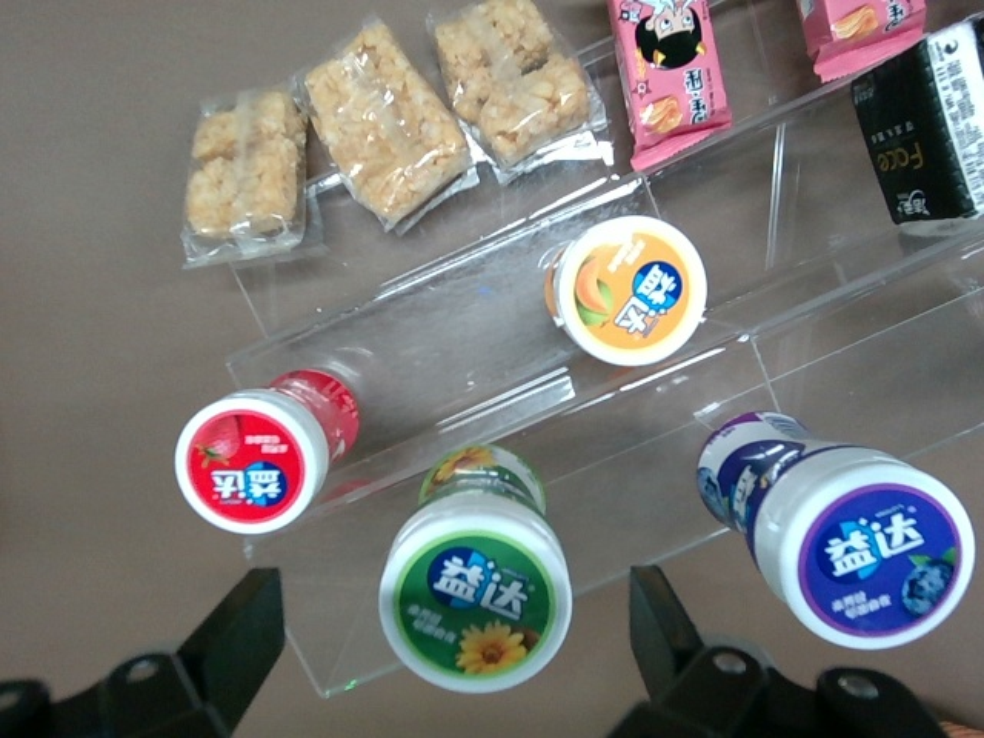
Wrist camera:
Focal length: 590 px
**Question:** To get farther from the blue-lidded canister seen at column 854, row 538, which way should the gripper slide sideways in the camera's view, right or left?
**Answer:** left

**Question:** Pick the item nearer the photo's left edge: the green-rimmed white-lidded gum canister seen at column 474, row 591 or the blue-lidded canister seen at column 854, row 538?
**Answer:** the green-rimmed white-lidded gum canister

